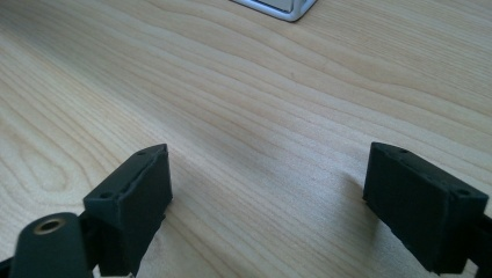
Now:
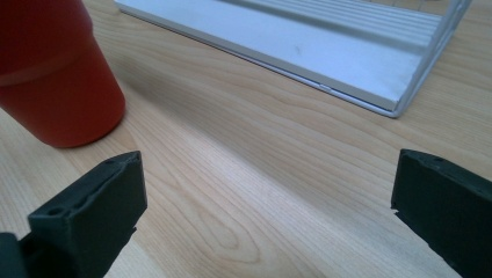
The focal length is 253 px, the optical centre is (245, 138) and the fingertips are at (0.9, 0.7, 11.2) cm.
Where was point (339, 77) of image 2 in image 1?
out of view
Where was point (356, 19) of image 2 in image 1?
out of view
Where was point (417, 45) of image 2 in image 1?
out of view
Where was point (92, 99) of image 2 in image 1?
out of view
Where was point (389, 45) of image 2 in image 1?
out of view
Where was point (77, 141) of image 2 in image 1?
out of view
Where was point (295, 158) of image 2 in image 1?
[162, 74]
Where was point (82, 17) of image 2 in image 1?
out of view
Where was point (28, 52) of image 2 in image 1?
out of view
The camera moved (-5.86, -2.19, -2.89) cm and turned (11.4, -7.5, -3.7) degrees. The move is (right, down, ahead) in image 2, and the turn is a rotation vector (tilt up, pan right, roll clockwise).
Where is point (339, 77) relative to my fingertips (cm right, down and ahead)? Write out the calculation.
In image 1: out of view, so can't triangulate
Depth ≈ 20.2 cm
Right of the camera = (x - centre x) × depth / focal length = (339 - 245) × 20.2 / 253 = 7.5 cm
Down from the camera = (y - centre y) × depth / focal length = (77 - 138) × 20.2 / 253 = -4.9 cm
From the fingertips = (right, down, depth) - fingertips = (7.5, -4.9, 20.2) - (0.9, 0.7, 11.2) = (6.6, -5.6, 9.0) cm
Would the fingertips close on that exact spot? no
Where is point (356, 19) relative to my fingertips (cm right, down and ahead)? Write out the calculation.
In image 1: out of view, so can't triangulate
Depth ≈ 26.3 cm
Right of the camera ≈ 11.7 cm
Down from the camera ≈ -12.6 cm
From the fingertips = (right, down, depth) - fingertips = (11.7, -12.6, 26.3) - (0.9, 0.7, 11.2) = (10.8, -13.3, 15.1) cm
Would the fingertips close on that exact spot? no
